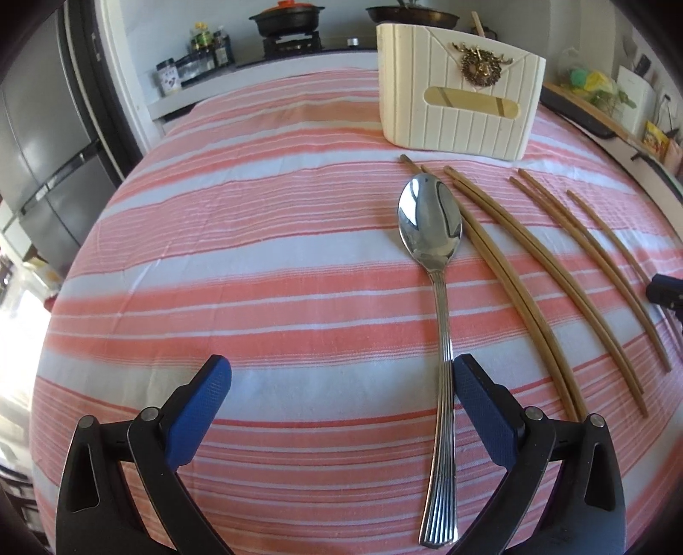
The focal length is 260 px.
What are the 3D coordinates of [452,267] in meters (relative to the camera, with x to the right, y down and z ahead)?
(0.064, -0.008, 0.140)

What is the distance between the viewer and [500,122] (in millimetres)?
181

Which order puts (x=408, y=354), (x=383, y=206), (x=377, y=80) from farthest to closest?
(x=377, y=80)
(x=383, y=206)
(x=408, y=354)

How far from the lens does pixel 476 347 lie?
0.367 ft

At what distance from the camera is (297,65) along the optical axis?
0.463 meters

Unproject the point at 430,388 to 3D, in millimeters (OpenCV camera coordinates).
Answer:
(40, 46, 104)

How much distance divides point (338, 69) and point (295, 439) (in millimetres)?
693

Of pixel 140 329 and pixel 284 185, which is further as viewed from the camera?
pixel 284 185

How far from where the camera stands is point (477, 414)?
78 mm

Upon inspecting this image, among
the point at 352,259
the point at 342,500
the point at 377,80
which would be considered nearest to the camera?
the point at 342,500

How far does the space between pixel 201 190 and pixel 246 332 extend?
0.519ft

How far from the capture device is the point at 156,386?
108mm

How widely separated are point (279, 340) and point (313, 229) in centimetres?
7.5

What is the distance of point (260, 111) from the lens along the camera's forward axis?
33.0cm

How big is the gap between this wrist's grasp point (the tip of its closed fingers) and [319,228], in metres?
0.078

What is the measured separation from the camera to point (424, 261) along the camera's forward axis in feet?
0.462

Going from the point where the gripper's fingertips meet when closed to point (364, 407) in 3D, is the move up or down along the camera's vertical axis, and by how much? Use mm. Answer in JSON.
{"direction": "down", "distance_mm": 18}

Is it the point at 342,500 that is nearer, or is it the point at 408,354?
the point at 342,500

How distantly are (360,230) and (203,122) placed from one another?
0.390 m

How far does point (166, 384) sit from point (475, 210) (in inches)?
8.75

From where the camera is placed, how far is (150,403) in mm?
102

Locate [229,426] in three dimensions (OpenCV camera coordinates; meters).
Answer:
(-0.049, 0.064, 0.098)

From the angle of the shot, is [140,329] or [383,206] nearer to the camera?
[140,329]

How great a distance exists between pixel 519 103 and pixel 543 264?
161 mm

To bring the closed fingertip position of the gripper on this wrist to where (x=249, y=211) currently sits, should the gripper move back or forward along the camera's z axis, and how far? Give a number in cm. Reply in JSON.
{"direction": "forward", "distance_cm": 5.0}

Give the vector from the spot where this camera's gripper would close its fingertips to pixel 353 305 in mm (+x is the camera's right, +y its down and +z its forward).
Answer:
(7, -24, 0)

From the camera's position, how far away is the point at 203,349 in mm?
120
